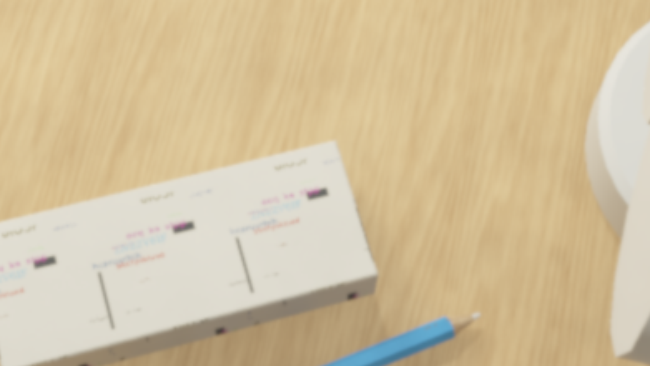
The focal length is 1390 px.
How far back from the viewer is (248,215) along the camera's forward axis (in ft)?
1.848

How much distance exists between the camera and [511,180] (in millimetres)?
599

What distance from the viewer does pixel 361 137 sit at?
1.986 feet

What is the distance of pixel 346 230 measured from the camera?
0.562m

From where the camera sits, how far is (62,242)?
1.827 ft

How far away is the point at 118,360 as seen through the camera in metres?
0.560

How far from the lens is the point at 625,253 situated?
39.7 centimetres
